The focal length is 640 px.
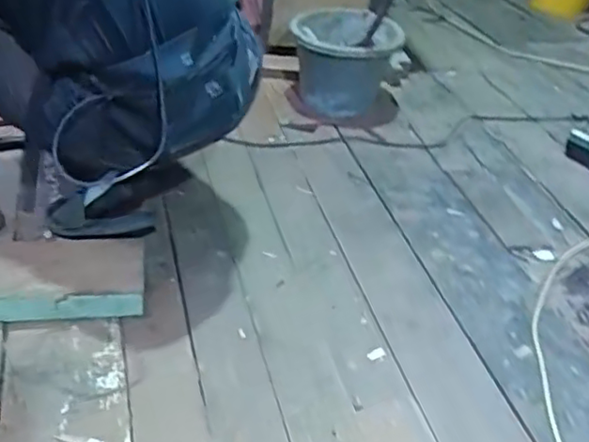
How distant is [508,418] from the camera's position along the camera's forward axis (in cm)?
94.5

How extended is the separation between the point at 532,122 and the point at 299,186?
715mm

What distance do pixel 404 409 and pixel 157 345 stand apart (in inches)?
15.35

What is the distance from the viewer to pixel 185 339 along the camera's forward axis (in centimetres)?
100.8

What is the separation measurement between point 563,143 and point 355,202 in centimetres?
60.9

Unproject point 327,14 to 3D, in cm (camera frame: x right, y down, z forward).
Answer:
(8.5, -54.6, 170.7)

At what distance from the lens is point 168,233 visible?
116.0 centimetres

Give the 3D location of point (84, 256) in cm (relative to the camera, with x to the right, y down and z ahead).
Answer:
(-34.6, 5.8, 102.6)

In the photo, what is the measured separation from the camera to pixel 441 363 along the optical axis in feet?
3.370

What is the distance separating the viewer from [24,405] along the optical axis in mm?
873

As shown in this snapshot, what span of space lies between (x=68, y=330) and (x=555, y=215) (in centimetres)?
101.1

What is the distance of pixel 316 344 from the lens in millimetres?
1019

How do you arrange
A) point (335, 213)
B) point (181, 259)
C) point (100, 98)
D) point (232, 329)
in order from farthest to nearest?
point (335, 213), point (181, 259), point (232, 329), point (100, 98)

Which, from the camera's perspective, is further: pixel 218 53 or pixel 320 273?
pixel 320 273

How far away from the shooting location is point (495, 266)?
1.251m

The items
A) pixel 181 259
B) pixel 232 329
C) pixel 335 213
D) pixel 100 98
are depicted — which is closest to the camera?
pixel 100 98

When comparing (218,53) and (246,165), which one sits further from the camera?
(246,165)

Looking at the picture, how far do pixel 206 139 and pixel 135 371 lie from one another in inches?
14.71

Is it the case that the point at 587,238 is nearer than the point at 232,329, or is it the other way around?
the point at 232,329

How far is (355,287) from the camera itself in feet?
3.734

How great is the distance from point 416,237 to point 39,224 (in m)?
0.732

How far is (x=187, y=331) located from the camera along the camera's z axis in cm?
102.2

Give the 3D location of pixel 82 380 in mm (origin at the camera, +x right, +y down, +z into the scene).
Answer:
(-313, 234, 918)
